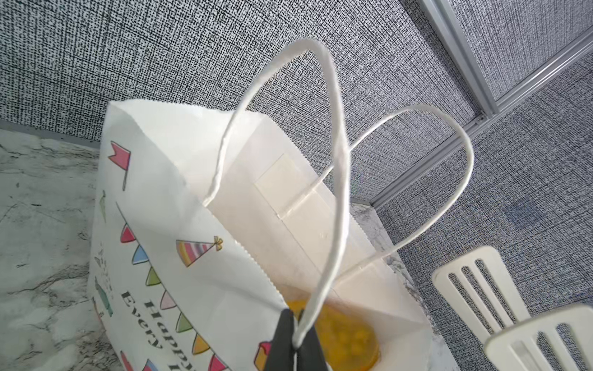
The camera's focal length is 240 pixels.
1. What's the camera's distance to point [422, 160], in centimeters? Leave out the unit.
83.3
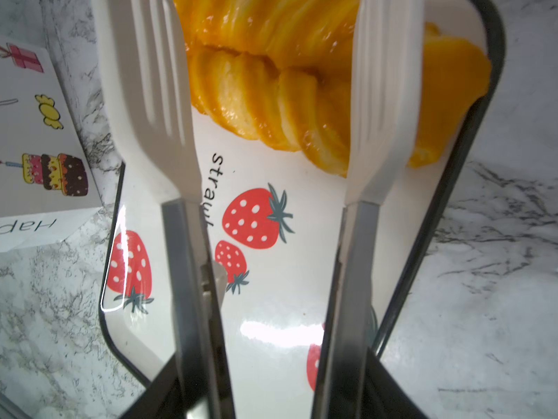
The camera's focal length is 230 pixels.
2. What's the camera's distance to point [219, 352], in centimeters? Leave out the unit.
6.7
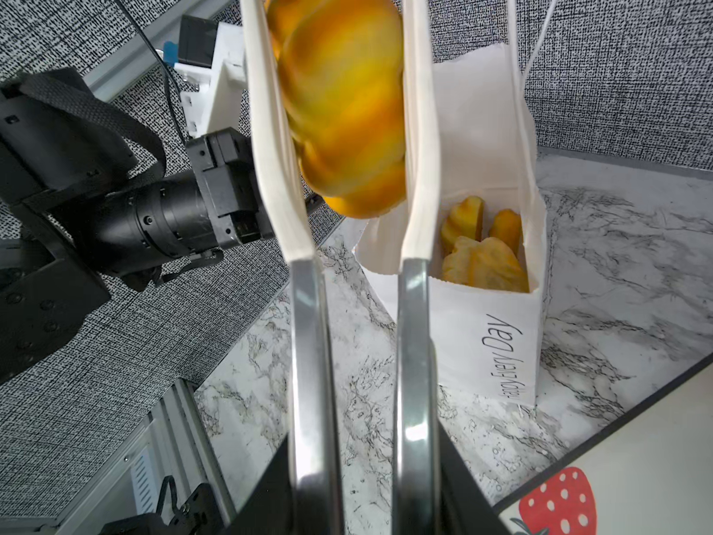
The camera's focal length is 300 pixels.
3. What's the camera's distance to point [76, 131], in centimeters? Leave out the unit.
17.3
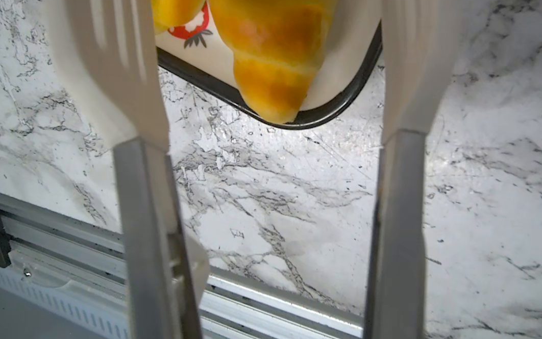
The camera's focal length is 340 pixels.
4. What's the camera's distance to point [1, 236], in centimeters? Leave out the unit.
38.5
